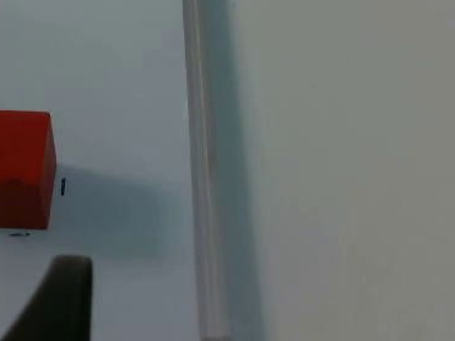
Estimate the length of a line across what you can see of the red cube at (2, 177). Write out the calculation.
Real span ≈ 6.6 cm
Opposite edges: (1, 227), (4, 110)
Span in the image = √((4 - 1)² + (227 - 110)²) = 117 px
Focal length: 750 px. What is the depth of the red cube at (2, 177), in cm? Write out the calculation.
Depth = focal length × real span / span in the image = 750 × 6.6 / 117 = 42.3 cm
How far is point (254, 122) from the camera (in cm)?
48.3
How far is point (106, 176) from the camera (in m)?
0.450
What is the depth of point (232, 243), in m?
0.424
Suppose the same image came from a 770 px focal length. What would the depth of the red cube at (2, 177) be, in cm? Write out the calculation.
Depth = focal length × real span / span in the image = 770 × 6.6 / 117 = 43.4 cm
